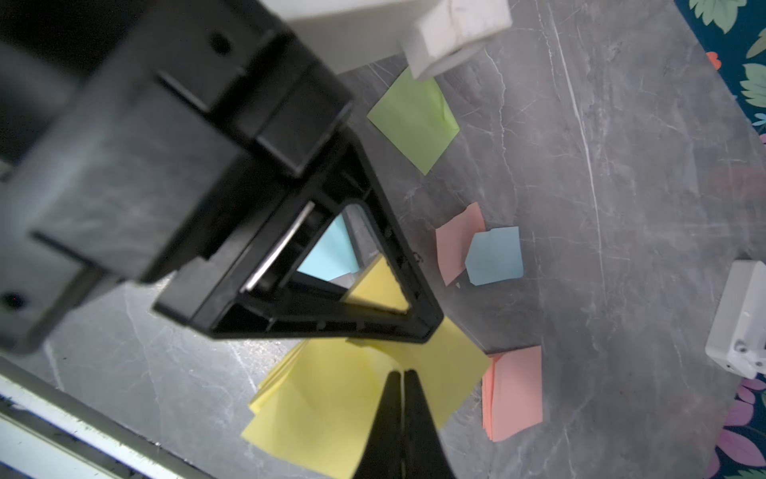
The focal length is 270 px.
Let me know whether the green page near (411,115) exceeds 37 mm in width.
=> Yes
